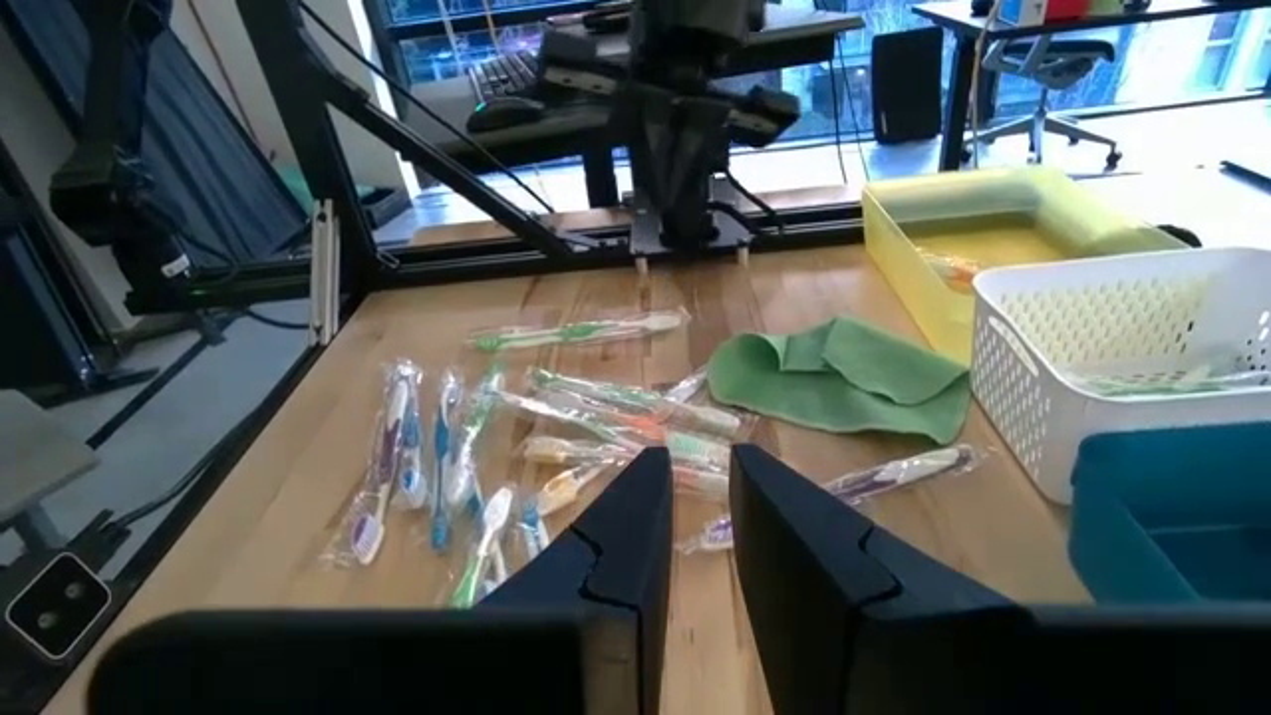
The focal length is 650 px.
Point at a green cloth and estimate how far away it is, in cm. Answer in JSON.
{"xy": [837, 378], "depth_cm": 47.8}
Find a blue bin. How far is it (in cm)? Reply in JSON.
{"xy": [1172, 485], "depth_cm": 32.7}
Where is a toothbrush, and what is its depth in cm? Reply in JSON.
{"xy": [501, 503], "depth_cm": 38.8}
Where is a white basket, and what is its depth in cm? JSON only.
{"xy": [1140, 316], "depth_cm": 43.9}
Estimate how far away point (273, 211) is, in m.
2.938
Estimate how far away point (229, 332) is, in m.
2.656
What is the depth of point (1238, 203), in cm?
248.4
